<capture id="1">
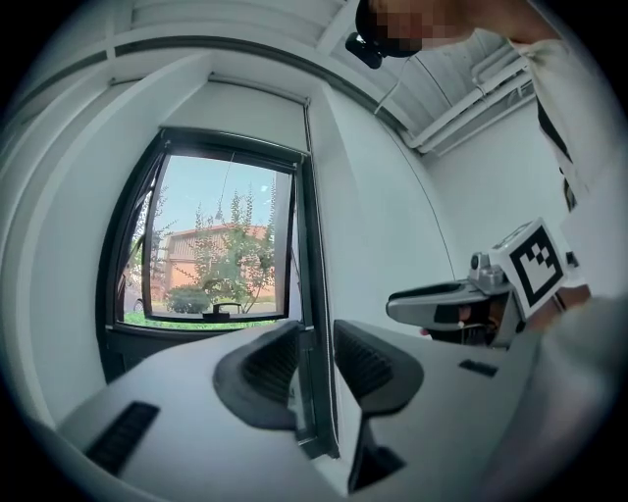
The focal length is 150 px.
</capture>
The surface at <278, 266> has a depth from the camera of 71 cm.
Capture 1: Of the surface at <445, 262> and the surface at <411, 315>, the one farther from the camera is the surface at <445, 262>.
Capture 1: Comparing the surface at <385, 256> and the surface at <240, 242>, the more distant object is the surface at <240, 242>.
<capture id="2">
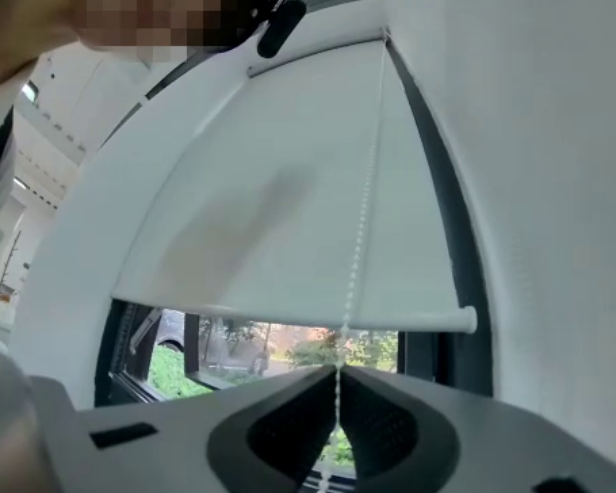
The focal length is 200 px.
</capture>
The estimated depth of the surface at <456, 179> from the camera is 22 cm.
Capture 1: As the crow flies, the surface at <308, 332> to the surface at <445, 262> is 85 cm.
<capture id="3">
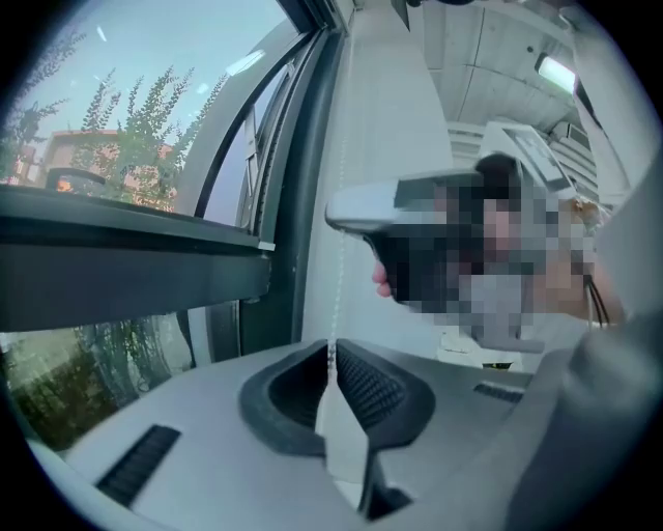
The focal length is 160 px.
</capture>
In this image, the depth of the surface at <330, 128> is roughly 26 cm.
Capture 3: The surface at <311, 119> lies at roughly 24 cm from the camera.
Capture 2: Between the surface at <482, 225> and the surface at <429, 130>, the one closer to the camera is the surface at <482, 225>.
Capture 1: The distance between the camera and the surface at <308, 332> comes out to 50 cm.
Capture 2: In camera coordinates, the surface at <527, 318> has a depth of 8 cm.
